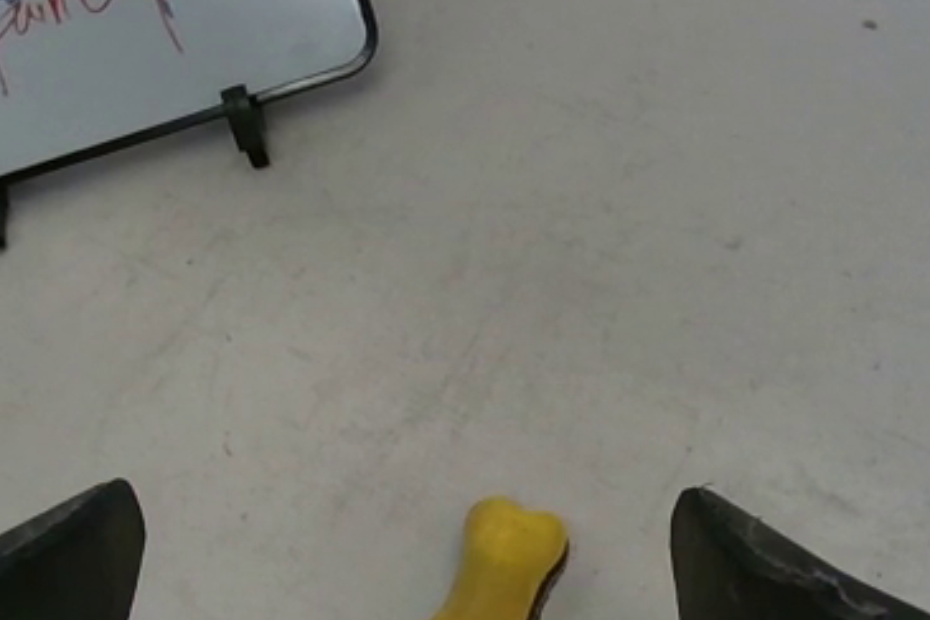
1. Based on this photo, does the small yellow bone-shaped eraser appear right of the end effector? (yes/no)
yes
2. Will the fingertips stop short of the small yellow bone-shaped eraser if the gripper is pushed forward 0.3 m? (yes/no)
no
